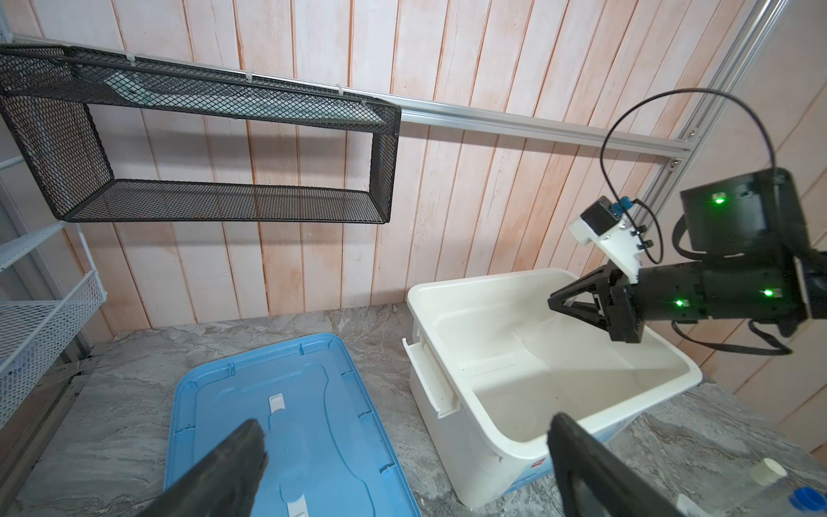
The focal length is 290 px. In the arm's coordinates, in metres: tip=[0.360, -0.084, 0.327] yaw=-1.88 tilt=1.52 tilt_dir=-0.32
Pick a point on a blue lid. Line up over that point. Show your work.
Blue lid: pixel (291, 384)
Going straight down, the gripper lands: below the image
Error right in the image: about -0.136 m
Error up in the image: about 0.251 m
Image right, in the arm's axes = (cos(yaw), sin(yaw)) = (cos(-1.88), sin(-1.88)) = (-0.304, -0.953)
Image up, in the arm's axes = (-sin(yaw), cos(yaw)) = (0.953, -0.304)
Move = error right * image right + error up * image up = -0.136 * (-0.304, -0.953) + 0.251 * (0.953, -0.304) = (0.281, 0.053) m
Target = tip + move = (0.360, -0.084) + (0.281, 0.053) = (0.641, -0.031) m
Length of the move = sqrt(0.281^2 + 0.053^2) = 0.286 m
Already lined up (within 0.02 m)? 0.286 >= 0.02, so no
